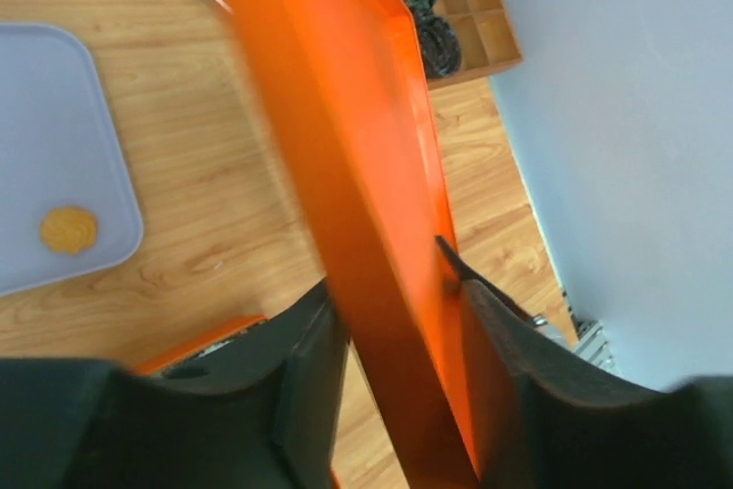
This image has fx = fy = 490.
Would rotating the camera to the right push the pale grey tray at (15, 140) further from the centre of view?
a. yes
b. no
a
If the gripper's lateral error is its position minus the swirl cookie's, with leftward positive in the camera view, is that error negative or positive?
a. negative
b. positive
a
